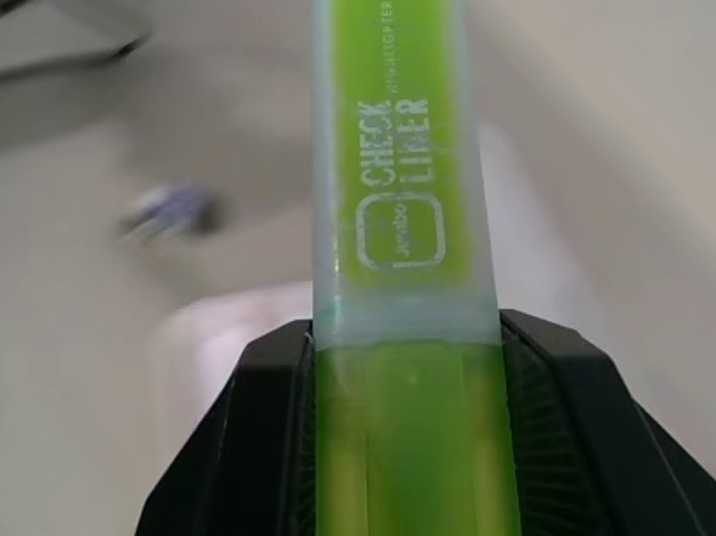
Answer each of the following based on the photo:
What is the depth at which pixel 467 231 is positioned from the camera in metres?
0.096

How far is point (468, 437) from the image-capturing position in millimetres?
85

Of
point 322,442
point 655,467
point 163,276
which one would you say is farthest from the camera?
point 163,276

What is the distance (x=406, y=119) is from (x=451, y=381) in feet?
0.131

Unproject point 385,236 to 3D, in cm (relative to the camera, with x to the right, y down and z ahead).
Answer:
(0.4, -0.4, 9.5)

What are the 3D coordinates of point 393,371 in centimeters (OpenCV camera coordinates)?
(0.5, 1.3, 8.8)

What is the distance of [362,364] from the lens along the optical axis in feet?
0.290

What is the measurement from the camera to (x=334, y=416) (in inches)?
3.41

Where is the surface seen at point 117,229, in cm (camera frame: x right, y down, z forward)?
(-12.1, -1.9, 34.4)

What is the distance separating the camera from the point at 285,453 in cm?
6.6

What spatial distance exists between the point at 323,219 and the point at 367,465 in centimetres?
3.5

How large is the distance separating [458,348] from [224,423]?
0.033 meters

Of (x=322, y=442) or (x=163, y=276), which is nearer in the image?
(x=322, y=442)

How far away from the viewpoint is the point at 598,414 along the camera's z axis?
0.225ft

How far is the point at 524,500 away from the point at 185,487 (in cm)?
4.0

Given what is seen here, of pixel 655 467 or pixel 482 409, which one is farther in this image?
pixel 482 409

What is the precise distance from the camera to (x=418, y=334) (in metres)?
0.090

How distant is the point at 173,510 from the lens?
63mm

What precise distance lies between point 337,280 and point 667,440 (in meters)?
0.045

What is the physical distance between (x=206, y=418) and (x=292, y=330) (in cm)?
2.3

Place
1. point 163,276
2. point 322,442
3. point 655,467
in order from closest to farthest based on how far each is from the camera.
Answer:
1. point 655,467
2. point 322,442
3. point 163,276

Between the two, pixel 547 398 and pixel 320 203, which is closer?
pixel 547 398

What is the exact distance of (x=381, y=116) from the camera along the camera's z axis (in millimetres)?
103
